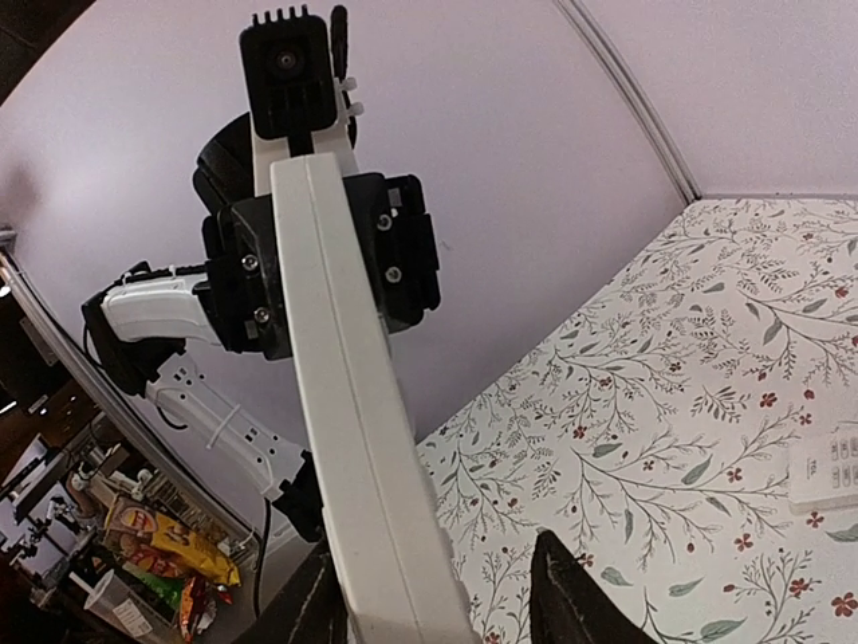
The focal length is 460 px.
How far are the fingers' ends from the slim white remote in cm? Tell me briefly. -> About 30.0 cm from the slim white remote.
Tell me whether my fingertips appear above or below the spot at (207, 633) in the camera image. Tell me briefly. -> In the camera image, the fingertips are above the spot at (207, 633).
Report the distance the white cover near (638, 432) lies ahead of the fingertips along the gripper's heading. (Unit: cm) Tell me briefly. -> About 25.9 cm, forward only.
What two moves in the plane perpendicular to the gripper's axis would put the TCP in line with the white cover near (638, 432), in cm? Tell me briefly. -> Move 20.3 cm right and 18.6 cm down.
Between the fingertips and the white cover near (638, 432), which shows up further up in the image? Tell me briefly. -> In the image, the white cover near (638, 432) appears further up.
